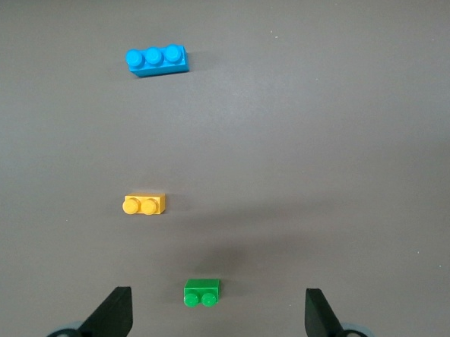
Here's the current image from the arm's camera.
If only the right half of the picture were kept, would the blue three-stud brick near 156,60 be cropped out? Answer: yes
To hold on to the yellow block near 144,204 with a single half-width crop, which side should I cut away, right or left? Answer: right
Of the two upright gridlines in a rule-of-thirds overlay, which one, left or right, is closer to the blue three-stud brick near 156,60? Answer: left
